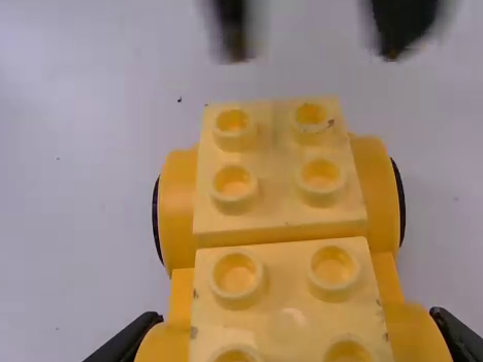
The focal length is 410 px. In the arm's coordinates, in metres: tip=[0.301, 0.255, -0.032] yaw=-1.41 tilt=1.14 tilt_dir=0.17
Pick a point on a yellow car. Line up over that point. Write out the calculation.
Yellow car: pixel (286, 329)
Going straight down, the gripper lands at: (293, 333)
Error right in the picture ≈ 0.000 m
Error up in the picture ≈ -0.011 m
Picture right, in the arm's axes = (cos(yaw), sin(yaw)) = (cos(-1.41), sin(-1.41)) = (0.160, -0.987)
Picture up, in the arm's axes = (-sin(yaw), cos(yaw)) = (0.987, 0.160)
Move = error right · picture right + error up · picture up = 0.000 · (0.160, -0.987) + (-0.011) · (0.987, 0.160) = (-0.011, -0.002) m
New position = tip + move = (0.301, 0.255) + (-0.011, -0.002) = (0.290, 0.253) m
Length of the move = √((-0.011)² + (-0.002)²) = 0.011 m
Lined up before the move (within 0.02 m)? 0.011 < 0.02, so yes
